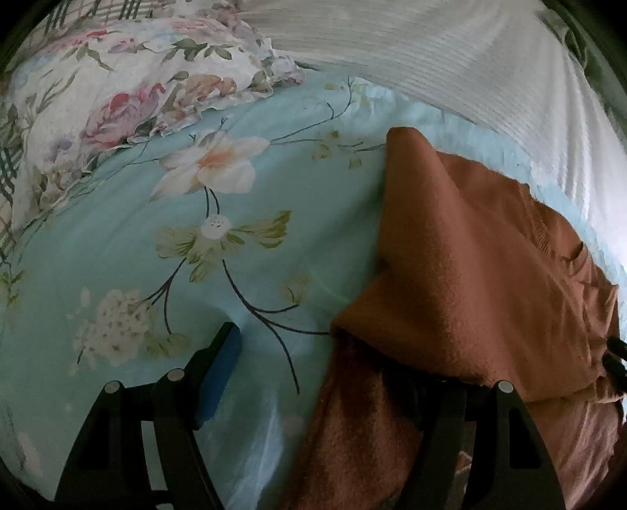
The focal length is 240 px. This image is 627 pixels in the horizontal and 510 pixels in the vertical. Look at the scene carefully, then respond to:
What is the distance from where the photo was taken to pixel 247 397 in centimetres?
9.3

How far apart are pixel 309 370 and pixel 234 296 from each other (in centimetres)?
5.3

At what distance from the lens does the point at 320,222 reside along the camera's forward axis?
0.154 metres

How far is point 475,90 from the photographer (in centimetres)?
23.5

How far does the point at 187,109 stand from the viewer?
0.715 ft

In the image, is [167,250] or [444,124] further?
[444,124]

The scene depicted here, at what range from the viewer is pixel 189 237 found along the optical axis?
13.6cm

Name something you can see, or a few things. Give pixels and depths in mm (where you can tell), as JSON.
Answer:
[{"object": "sweater", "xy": [470, 274]}, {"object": "sheet", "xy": [196, 274], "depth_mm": 123}, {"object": "white ribbed blanket", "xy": [451, 59]}, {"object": "floral pillow", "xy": [117, 90]}]

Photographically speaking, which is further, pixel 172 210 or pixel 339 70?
pixel 339 70

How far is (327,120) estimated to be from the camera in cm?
22.4

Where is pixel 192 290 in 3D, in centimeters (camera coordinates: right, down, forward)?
(-6.2, 1.4, 11.7)

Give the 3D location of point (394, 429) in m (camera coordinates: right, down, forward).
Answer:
(0.039, 0.076, 0.087)

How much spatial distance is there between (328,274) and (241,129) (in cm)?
17.7

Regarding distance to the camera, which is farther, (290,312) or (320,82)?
(320,82)

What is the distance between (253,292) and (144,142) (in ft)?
0.737

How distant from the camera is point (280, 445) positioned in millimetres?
83

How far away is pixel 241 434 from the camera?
0.083 meters

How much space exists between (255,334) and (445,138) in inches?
12.11
